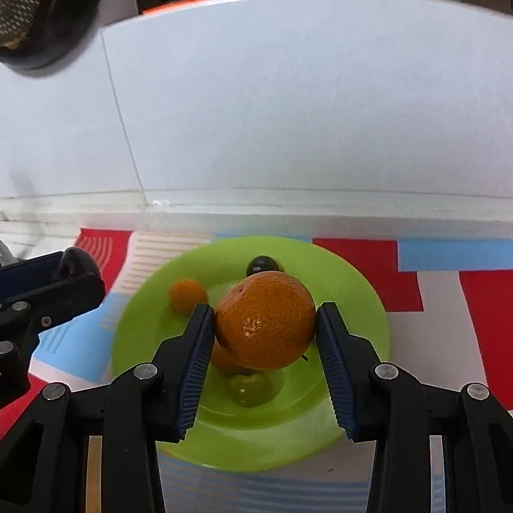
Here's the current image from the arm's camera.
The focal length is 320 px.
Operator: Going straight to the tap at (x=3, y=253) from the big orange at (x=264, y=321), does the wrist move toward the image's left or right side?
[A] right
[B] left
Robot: B
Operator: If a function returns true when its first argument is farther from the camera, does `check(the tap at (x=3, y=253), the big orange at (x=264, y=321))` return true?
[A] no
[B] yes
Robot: B
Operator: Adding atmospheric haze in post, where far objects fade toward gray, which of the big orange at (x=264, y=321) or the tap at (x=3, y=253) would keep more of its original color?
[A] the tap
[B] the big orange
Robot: B
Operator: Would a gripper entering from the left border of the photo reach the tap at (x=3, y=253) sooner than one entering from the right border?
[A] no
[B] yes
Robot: B
